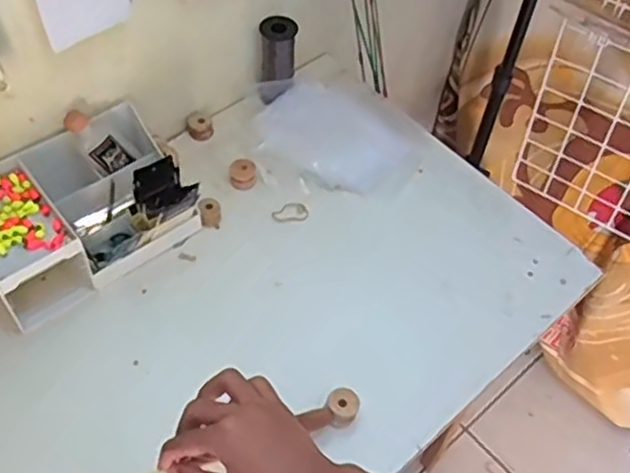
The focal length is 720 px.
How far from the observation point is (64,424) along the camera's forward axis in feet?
2.34

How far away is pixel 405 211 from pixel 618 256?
510 mm

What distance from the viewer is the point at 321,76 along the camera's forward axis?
3.372 ft

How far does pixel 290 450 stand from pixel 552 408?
1093mm

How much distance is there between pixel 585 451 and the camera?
1.43 meters

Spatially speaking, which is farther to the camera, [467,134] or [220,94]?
[467,134]

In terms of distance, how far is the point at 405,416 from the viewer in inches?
29.34

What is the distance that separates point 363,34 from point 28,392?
0.58 m

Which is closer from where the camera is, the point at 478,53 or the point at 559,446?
the point at 478,53

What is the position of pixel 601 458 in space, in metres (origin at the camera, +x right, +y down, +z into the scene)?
(0.565, 0.436, 1.427)

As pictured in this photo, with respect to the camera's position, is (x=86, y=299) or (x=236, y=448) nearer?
(x=236, y=448)

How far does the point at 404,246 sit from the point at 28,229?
1.379ft

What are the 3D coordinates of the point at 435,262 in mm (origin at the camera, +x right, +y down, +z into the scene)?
(142, 30, 849)

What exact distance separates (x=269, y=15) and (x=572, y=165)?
0.57 metres

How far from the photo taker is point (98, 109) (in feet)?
2.65

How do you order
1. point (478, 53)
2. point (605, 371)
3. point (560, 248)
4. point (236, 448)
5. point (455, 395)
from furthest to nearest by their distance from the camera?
point (605, 371)
point (478, 53)
point (560, 248)
point (455, 395)
point (236, 448)

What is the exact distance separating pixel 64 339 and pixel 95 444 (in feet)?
0.37

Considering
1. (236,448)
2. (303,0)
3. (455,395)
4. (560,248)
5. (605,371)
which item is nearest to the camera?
(236,448)

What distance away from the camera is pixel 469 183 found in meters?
0.90

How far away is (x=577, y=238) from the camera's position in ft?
4.23

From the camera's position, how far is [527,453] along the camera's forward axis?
1.42 meters

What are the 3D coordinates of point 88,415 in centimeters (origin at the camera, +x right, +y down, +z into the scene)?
(-22.6, 17.8, 72.2)

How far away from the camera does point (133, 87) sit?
854 millimetres
